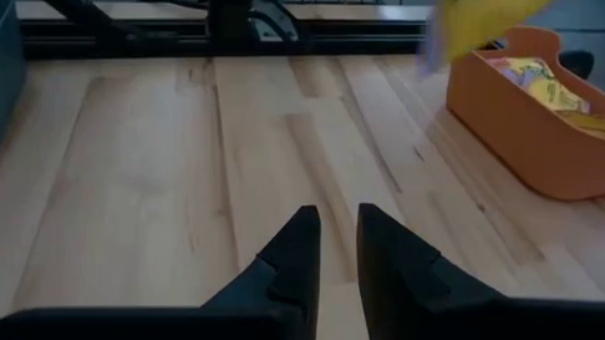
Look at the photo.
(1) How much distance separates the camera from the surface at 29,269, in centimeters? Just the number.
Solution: 25.8
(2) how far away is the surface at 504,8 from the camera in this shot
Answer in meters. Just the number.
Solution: 0.147
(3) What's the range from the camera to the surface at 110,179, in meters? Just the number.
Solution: 0.325
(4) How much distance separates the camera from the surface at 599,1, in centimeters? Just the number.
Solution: 363.4
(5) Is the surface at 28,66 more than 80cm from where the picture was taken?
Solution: nope
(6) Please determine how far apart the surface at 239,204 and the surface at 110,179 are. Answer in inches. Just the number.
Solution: 4.3
